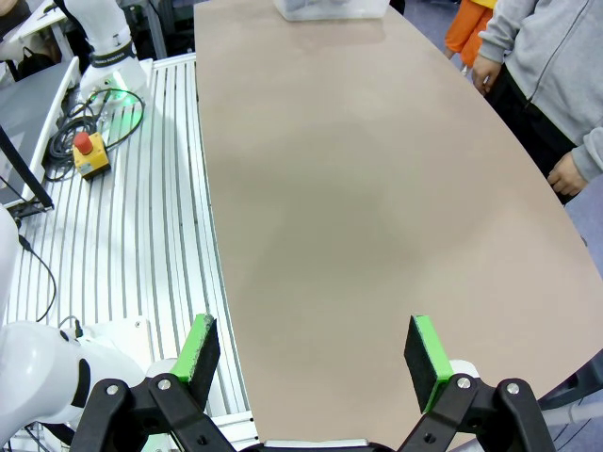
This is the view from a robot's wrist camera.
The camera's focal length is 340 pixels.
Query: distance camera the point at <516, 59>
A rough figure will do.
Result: Maybe 0.68 m.
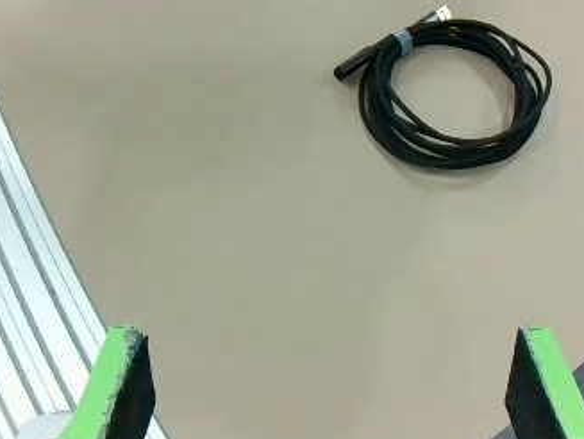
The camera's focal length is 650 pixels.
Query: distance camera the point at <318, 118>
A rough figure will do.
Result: Maybe 0.46 m.
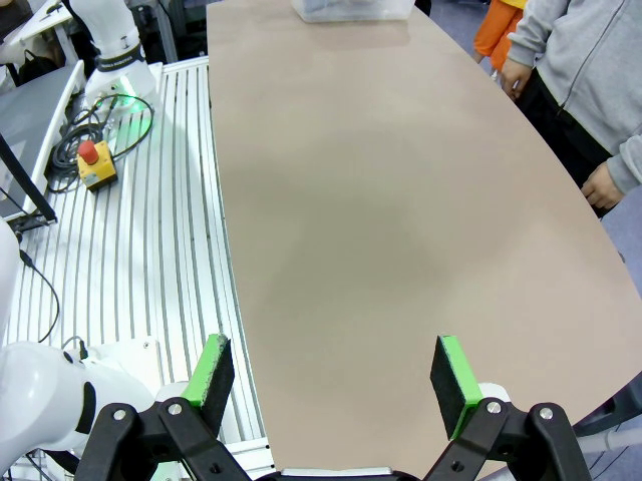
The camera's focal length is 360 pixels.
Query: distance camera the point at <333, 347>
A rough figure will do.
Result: Maybe 0.39 m.
